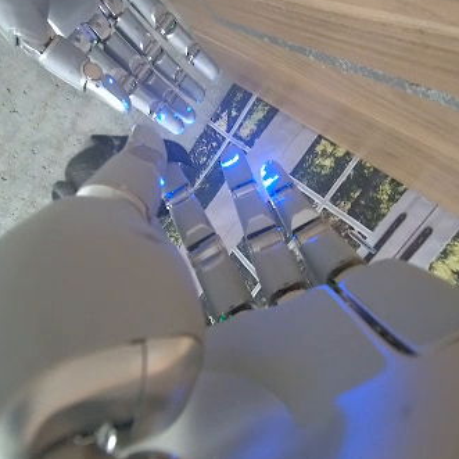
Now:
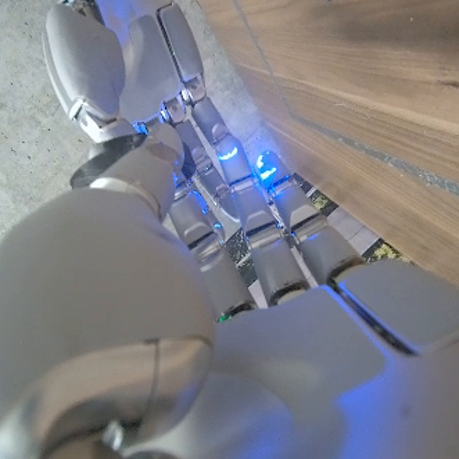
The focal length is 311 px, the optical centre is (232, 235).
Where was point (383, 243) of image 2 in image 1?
[322, 138]
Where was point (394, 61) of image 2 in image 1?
out of view
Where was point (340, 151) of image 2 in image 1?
[267, 52]
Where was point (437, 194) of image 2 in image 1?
[353, 80]
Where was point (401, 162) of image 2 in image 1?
[320, 54]
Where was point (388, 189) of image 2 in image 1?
[315, 83]
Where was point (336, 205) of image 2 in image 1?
[276, 110]
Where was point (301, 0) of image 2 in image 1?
out of view
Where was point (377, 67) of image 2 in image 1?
out of view
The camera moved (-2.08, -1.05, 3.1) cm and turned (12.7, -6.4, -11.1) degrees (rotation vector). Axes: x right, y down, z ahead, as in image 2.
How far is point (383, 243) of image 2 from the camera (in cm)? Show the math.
In image 1: (322, 138)
Lens distortion: small, but non-square pixels can throw off triangulation
Estimated depth: about 63.8 cm
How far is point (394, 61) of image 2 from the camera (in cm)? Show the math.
In image 1: out of view, so can't triangulate
Estimated depth: about 28.3 cm
